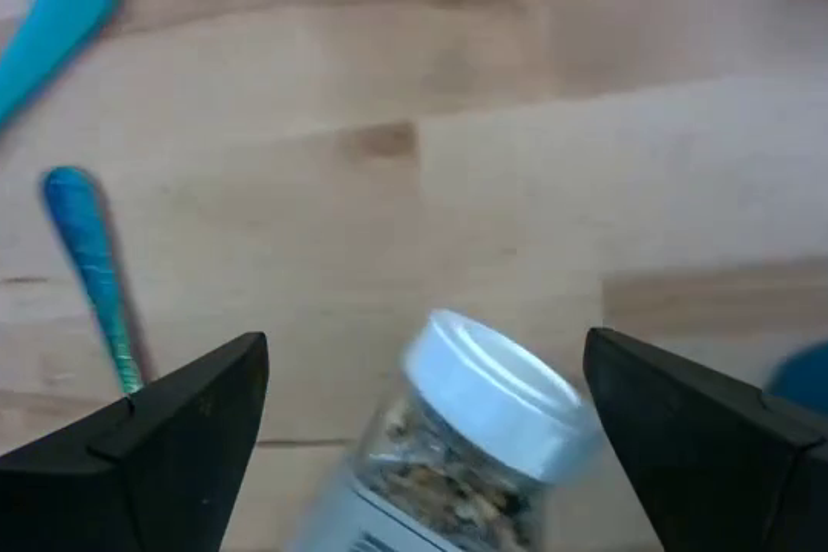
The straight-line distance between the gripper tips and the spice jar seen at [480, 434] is 18 mm.
